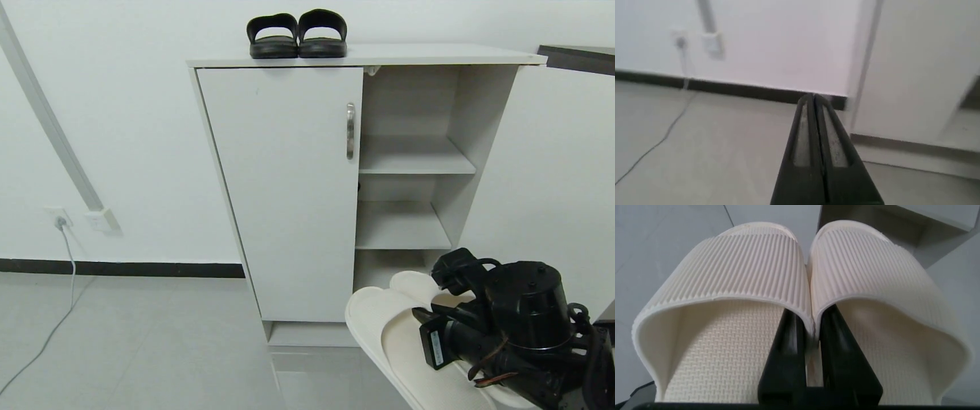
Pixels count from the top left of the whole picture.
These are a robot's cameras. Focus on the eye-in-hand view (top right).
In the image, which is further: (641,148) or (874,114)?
(641,148)

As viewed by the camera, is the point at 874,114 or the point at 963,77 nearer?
the point at 963,77

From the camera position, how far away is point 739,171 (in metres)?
0.632

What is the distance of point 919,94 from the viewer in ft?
1.568

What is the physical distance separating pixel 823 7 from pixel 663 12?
1.772 ft

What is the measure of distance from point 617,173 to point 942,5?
92.2 cm

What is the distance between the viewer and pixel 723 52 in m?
0.780

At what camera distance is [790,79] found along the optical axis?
0.799m

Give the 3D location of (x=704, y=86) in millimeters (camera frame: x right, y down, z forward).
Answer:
(-382, -67, 881)

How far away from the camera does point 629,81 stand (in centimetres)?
94.7

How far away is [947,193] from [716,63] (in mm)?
849

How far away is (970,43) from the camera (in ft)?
1.294

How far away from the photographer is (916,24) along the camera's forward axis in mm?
391

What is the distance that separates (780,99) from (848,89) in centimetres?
25.9

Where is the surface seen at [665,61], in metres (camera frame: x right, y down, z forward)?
(-0.525, -0.163, 0.857)

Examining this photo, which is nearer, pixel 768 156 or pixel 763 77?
pixel 768 156

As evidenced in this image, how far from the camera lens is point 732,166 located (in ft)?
2.118
